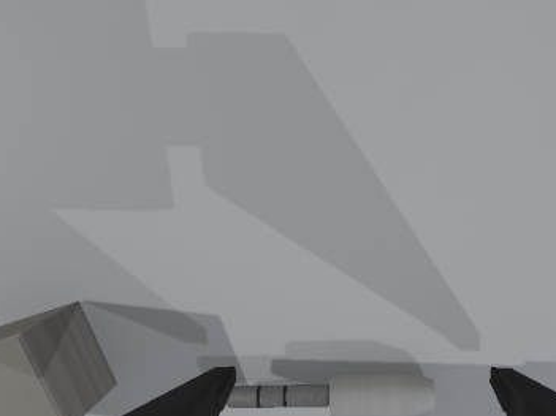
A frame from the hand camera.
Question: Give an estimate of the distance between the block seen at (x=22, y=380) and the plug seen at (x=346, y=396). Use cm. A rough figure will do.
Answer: 8

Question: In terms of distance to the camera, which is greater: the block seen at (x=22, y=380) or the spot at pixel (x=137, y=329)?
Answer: spot at pixel (x=137, y=329)

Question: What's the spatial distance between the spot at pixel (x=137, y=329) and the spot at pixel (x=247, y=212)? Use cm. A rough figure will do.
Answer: 5

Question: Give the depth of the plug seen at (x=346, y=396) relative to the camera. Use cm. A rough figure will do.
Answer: 14

